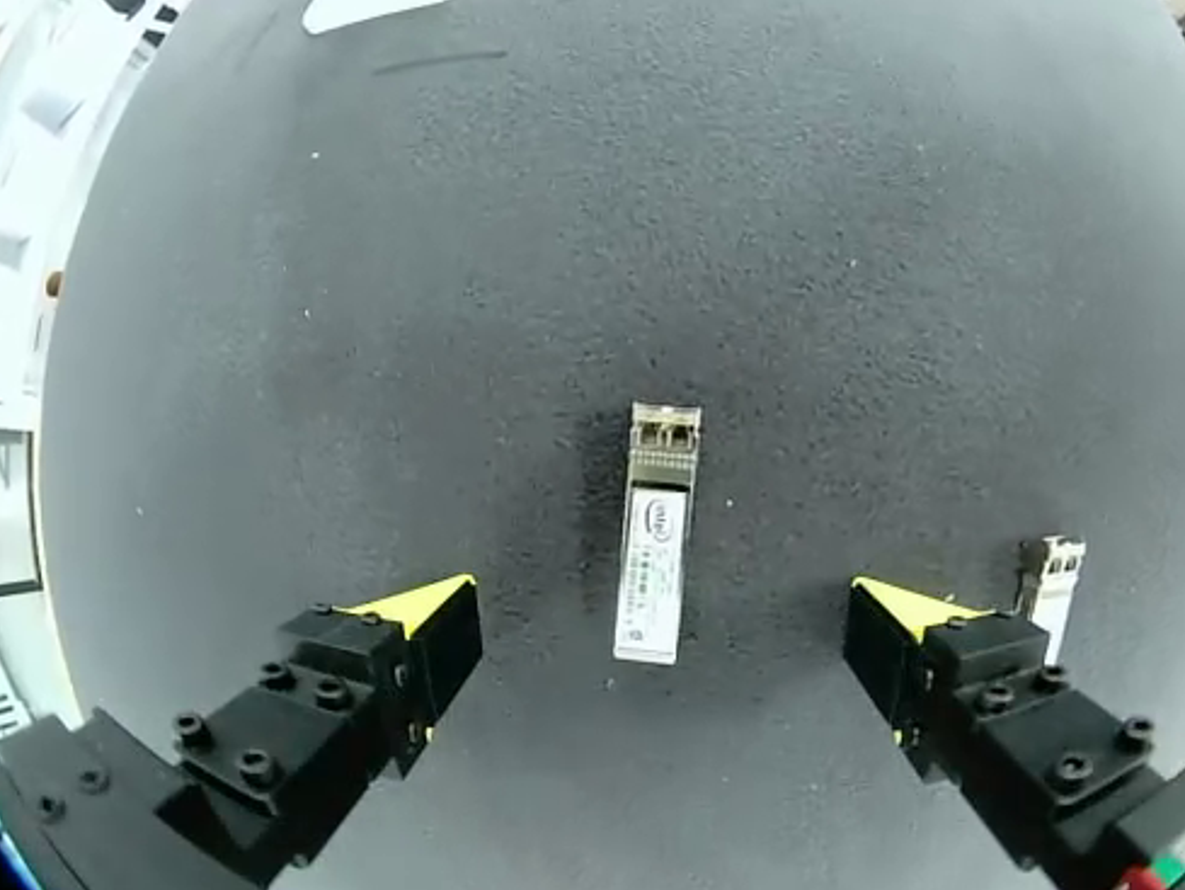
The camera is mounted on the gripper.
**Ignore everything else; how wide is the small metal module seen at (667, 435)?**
0.013m wide.

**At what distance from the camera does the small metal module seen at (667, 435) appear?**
I'd estimate 0.104m.

